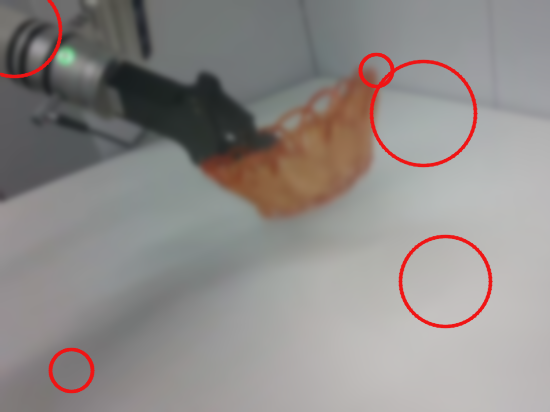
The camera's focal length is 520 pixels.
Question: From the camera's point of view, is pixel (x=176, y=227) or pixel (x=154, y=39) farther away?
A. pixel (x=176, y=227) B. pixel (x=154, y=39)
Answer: B

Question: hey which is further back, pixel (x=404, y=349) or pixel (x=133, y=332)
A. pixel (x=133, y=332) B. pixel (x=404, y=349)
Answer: A

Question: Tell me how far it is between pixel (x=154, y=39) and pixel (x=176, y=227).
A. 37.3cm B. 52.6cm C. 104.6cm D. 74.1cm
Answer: A

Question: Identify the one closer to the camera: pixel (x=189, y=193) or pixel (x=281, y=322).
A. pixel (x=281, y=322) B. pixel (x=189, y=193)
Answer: A

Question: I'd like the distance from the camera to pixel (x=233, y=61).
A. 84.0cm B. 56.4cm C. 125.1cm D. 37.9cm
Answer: A

